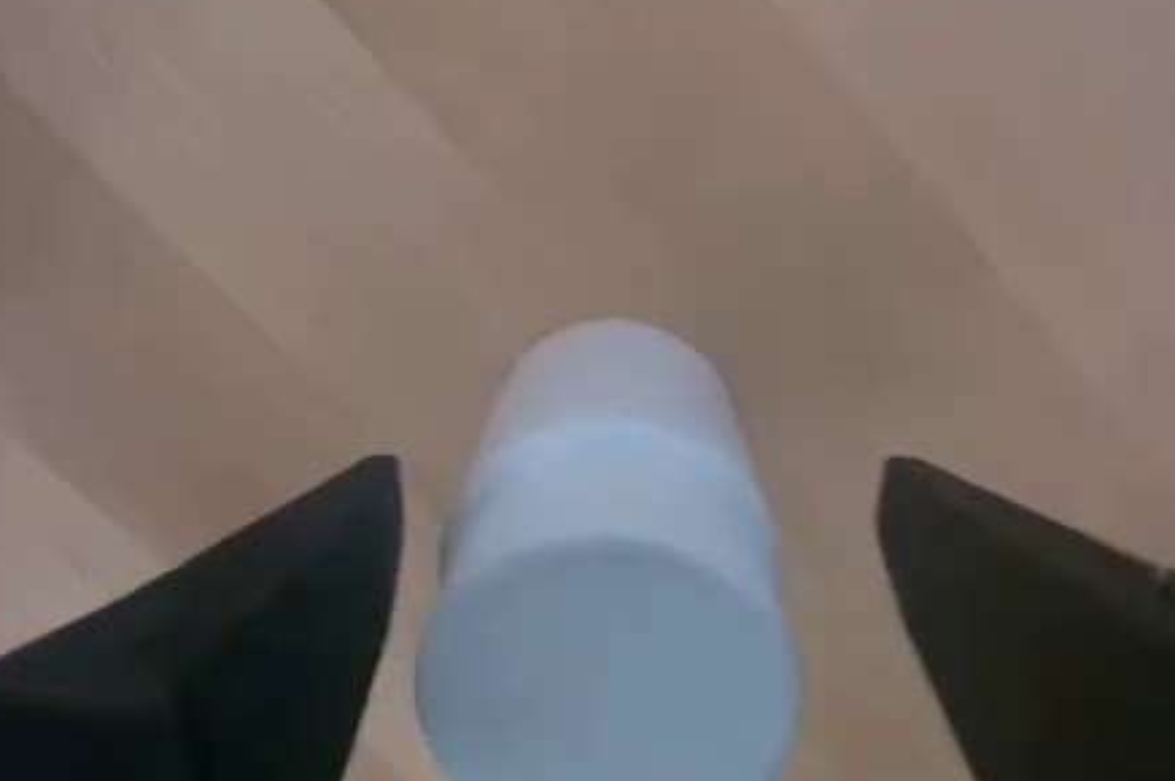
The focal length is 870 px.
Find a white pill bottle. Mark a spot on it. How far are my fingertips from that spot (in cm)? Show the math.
Where the fingertips would meet: at (649, 511), depth ≈ 10.9 cm
White pill bottle: at (607, 585), depth ≈ 7.8 cm
Ahead = object depth - fingertip depth = 7.8 - 10.9 = -3.1 cm
Right of the fingertips ≈ -0.7 cm
Down from the fingertips ≈ 0.1 cm
Distance = sqrt(ahead^2 + right^2 + down^2) = sqrt((-3.1)^2 + (-0.7)^2 + 0.1^2) = 3.2 cm
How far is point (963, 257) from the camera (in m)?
0.137
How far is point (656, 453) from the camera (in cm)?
9.3
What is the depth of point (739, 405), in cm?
14.6
